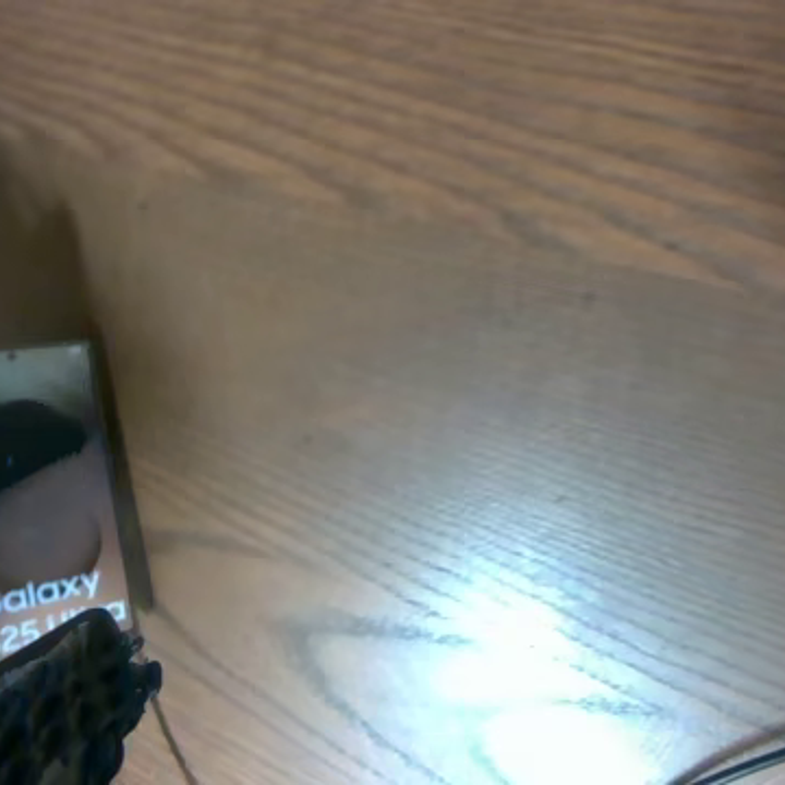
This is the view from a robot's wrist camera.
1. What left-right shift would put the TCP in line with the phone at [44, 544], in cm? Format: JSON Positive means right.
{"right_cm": -21.7}
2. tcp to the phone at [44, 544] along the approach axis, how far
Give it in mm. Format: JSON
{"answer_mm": 226}
